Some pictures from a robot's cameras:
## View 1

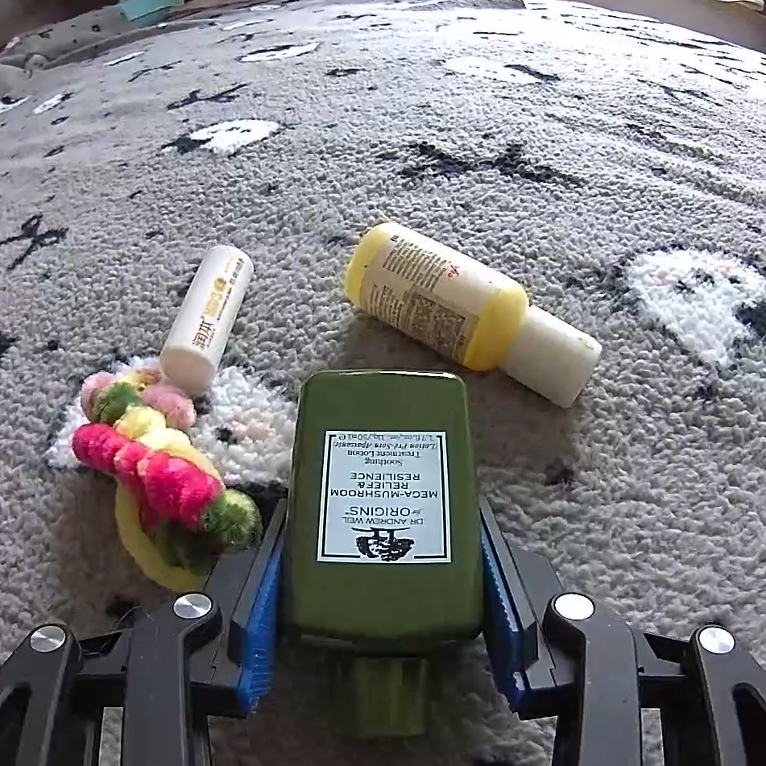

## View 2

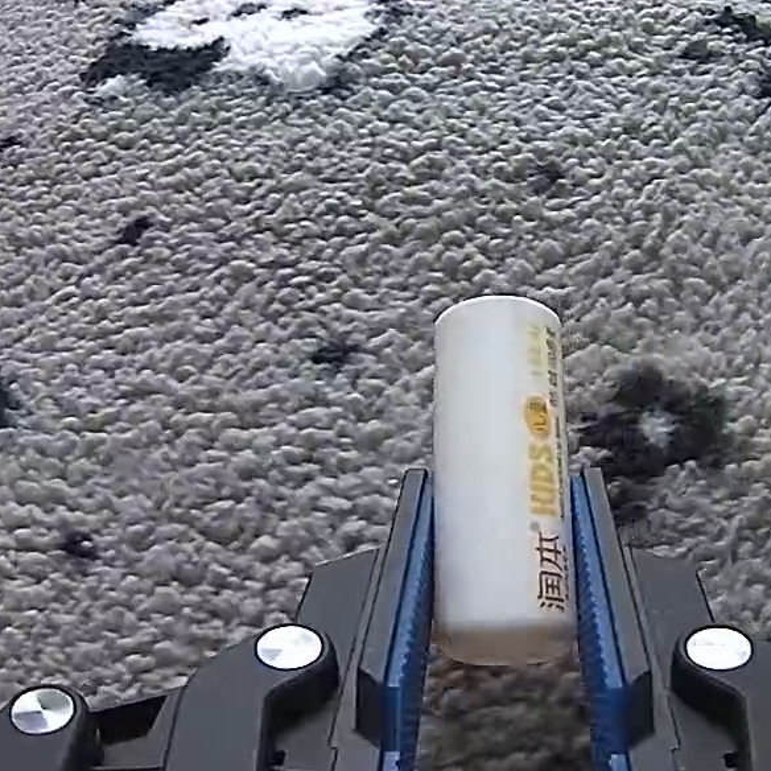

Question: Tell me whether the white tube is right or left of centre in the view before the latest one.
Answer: Left.

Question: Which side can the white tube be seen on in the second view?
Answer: Right.

